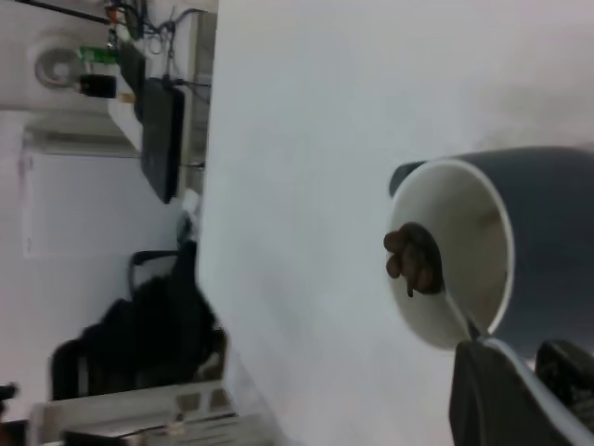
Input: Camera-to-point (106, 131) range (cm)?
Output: Approximately 294 cm
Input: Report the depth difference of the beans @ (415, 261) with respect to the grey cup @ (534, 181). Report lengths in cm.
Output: Approximately 4 cm
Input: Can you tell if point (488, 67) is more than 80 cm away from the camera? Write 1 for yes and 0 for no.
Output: 0
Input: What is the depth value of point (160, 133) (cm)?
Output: Approximately 133 cm
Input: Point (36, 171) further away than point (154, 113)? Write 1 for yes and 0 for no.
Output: 1
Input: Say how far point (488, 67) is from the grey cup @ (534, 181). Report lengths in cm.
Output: Approximately 14 cm
